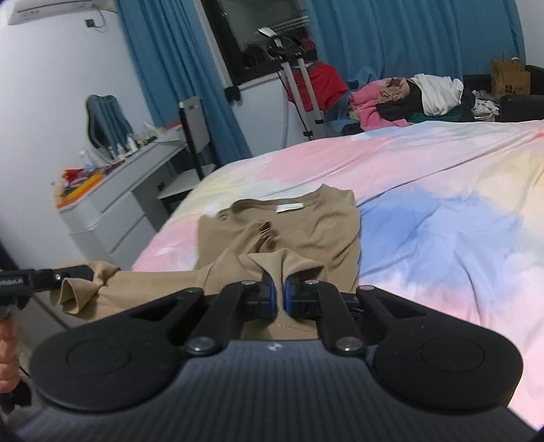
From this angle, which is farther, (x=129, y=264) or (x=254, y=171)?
(x=129, y=264)

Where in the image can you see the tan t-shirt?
(306, 231)

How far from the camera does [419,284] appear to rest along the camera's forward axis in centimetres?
30.6

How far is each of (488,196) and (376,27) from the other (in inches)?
56.47

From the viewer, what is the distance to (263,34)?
1057 mm

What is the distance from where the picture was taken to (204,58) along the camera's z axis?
5.124ft

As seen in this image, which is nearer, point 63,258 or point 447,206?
point 447,206

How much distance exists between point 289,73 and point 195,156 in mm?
768

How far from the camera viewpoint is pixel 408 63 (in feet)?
4.25

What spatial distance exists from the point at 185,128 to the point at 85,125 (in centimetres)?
75.8

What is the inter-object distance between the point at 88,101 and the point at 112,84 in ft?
1.03

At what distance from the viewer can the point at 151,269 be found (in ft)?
1.76

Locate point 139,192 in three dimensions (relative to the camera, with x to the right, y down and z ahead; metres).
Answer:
(-1.010, -0.147, 1.680)

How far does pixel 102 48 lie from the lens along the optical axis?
131.6 centimetres

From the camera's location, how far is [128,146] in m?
1.63

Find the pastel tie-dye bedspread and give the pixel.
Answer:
[442, 218]

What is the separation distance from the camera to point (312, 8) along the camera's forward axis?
3.941ft

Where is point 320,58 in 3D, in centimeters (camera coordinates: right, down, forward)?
(28.8, -98.8, 139.7)

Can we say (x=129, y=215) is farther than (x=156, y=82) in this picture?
No
